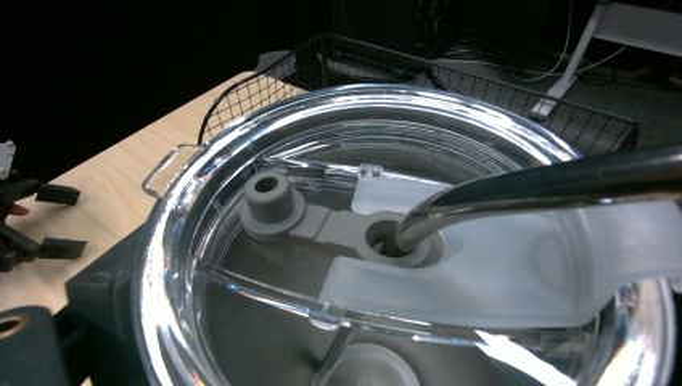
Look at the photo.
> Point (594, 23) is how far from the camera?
approximately 58.0 inches
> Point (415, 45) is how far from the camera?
approximately 66.4 inches
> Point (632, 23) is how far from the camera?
approximately 56.0 inches
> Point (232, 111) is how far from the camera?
approximately 23.4 inches
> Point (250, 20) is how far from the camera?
approximately 58.8 inches
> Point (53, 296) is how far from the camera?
approximately 14.6 inches
